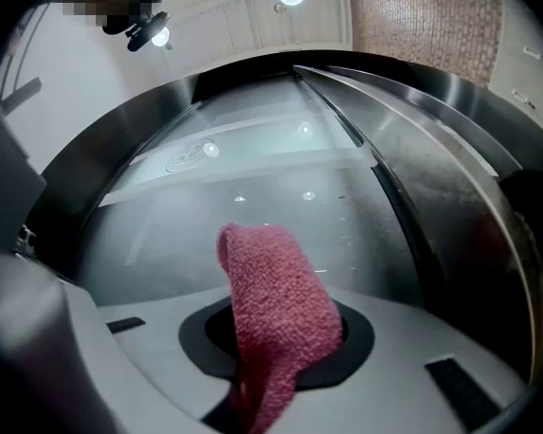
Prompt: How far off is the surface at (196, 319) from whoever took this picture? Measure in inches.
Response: 2.4

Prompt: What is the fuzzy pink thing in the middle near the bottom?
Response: A cloth

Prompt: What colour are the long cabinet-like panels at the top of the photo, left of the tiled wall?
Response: They are white or cream.

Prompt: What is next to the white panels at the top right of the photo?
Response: A brownish tiled wall

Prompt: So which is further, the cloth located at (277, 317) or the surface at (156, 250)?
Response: surface at (156, 250)

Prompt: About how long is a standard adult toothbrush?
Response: About 19 centimetres

